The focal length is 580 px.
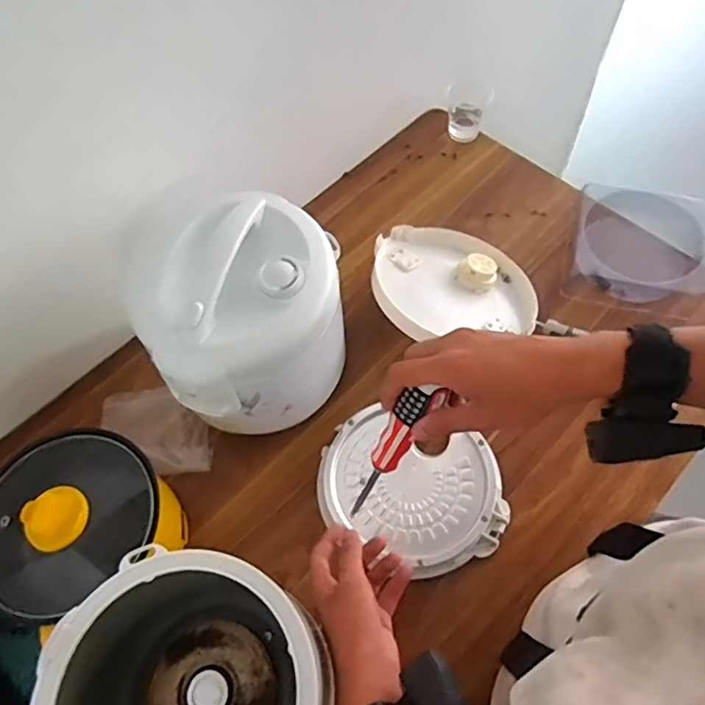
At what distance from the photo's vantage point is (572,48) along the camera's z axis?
1.342 meters

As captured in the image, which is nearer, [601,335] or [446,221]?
[601,335]

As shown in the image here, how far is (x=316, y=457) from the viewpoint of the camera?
2.214 ft

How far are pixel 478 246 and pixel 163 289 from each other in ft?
1.401

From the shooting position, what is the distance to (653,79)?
145.0 centimetres

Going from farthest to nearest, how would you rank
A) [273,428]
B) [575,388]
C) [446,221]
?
[446,221], [273,428], [575,388]

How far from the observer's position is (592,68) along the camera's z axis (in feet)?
4.526

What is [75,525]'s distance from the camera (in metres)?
0.508

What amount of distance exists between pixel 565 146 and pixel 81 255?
4.203 feet

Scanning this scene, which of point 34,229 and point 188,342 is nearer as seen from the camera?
point 188,342

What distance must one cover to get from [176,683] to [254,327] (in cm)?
31.8

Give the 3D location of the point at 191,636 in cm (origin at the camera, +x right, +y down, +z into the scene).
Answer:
(-14.5, 25.7, 52.3)

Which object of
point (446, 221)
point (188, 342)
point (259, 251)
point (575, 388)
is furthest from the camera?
point (446, 221)

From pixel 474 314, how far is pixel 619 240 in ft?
0.834

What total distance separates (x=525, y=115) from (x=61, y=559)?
1411mm

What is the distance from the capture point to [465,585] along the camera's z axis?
0.598 metres

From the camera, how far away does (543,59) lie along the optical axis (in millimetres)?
1366

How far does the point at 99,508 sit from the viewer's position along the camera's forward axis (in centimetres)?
61.2

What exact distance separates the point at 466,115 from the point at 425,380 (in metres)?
0.626

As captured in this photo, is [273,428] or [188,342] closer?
[188,342]

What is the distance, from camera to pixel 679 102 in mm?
1477

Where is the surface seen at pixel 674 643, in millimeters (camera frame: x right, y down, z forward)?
(163, 147, 293)

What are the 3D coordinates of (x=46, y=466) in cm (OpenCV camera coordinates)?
(-31.6, 11.8, 59.9)
